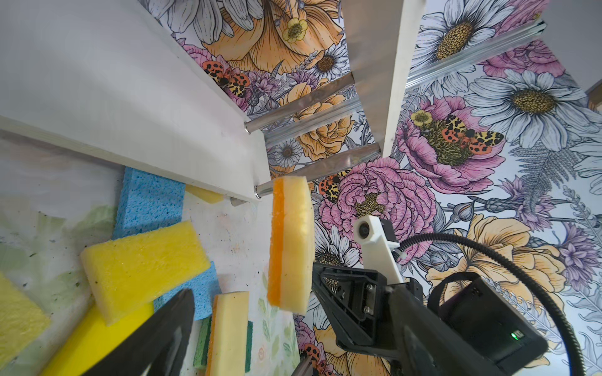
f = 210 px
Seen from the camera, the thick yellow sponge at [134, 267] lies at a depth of 216 millimeters.
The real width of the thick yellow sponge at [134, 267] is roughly 66 millimeters.
